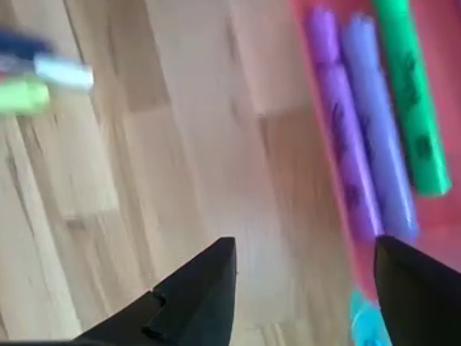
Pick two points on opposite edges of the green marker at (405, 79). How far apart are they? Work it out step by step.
Physical span ~ 1.8 cm
Edges: (390, 83), (426, 75)
Span in the image = sqrt((426 - 390)**2 + (83 - 75)**2) = 37 px
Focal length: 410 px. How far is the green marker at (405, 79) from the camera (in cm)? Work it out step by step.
Depth = focal length * physical span / span in the image = 410 * 1.8 / 37 = 19.9 cm
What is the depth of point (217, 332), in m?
0.084
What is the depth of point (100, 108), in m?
0.230
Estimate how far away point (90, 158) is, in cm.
23.4
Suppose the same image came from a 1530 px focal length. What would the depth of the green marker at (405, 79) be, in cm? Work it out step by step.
Depth = focal length * physical span / span in the image = 1530 * 1.8 / 37 = 74.4 cm
